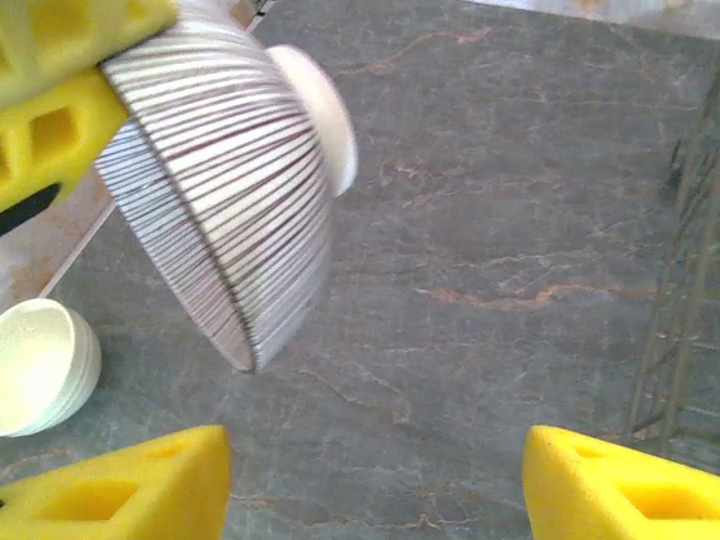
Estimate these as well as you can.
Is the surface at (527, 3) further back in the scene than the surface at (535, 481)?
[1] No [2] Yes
[2]

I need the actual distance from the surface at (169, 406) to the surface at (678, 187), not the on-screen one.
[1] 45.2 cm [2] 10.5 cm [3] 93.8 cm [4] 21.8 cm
[1]

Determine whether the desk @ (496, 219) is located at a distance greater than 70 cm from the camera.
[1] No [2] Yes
[1]

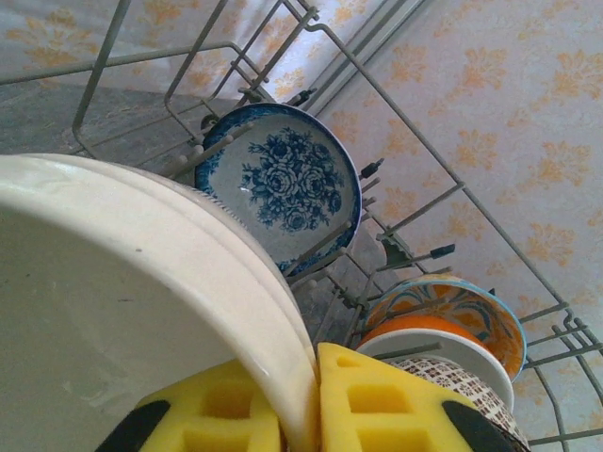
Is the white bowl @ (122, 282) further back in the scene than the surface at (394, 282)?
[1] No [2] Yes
[1]

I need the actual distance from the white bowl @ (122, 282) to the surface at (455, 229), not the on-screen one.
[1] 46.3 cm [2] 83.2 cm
[1]

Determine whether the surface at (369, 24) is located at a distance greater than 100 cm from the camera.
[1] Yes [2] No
[2]

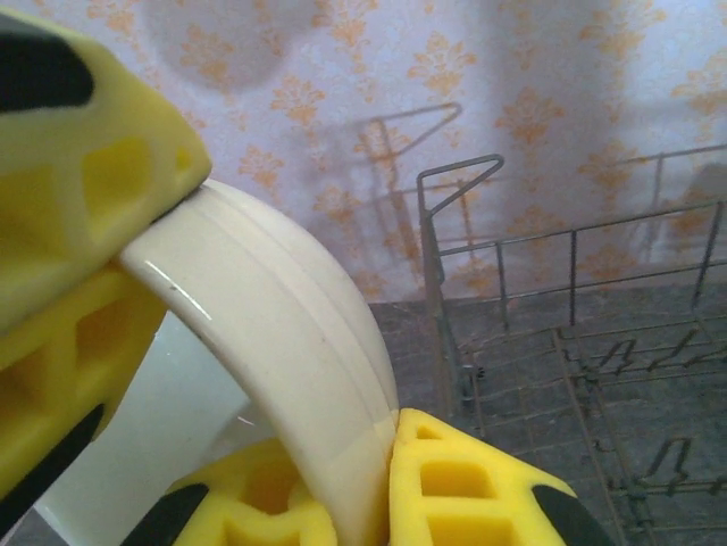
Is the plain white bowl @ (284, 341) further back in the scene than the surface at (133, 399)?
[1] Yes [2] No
[2]

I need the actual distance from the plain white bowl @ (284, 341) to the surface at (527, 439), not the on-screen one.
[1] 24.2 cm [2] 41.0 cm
[2]

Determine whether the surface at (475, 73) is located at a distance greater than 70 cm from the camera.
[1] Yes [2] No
[2]

